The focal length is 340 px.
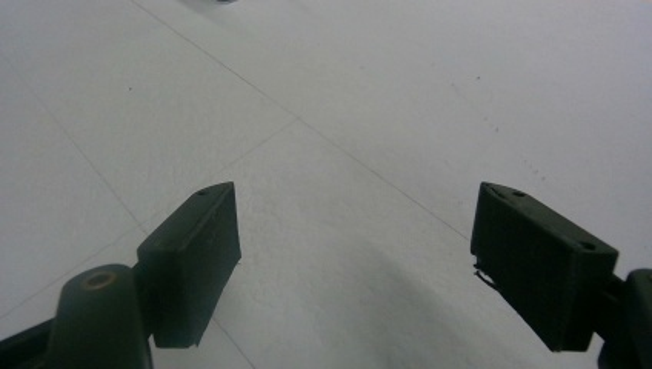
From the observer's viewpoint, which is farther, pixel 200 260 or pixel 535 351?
pixel 535 351

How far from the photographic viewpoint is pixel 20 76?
0.20 m

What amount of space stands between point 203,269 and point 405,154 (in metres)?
0.12

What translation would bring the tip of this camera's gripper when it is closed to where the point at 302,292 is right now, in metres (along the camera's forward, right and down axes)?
(0.016, -0.018, 0.035)

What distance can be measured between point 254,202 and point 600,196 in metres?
0.16

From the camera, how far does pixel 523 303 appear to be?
0.255 feet

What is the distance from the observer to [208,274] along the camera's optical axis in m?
0.08

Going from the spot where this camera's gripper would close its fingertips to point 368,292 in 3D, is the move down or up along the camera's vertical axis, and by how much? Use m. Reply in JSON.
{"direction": "down", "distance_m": 0.035}

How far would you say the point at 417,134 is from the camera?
0.585 feet

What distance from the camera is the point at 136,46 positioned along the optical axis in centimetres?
21.8

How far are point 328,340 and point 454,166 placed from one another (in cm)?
10.2

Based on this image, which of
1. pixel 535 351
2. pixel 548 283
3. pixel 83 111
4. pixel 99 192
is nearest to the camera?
pixel 548 283

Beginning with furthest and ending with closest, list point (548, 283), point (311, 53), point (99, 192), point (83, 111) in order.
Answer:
point (311, 53) → point (83, 111) → point (99, 192) → point (548, 283)

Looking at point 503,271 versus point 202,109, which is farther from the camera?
point 202,109

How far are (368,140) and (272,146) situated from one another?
49 millimetres

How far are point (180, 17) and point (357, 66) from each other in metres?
0.14

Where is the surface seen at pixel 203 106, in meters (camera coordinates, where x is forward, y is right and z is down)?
(0.186, -0.068, -0.043)

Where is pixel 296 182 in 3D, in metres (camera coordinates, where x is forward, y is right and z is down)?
(0.158, -0.014, -0.001)

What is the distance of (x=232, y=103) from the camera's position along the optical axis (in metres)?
0.19

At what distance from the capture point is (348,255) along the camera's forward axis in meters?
0.14

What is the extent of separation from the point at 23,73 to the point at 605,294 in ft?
0.93

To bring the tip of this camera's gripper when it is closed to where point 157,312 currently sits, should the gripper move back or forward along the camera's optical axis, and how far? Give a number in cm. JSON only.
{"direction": "back", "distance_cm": 4.6}

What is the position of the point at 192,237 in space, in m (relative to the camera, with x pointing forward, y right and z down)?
(0.069, -0.027, 0.011)

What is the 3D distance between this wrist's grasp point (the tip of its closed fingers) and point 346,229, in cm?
3.5

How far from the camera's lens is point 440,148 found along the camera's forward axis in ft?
0.57

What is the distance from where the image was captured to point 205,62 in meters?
0.21

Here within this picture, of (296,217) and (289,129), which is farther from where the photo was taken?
(289,129)
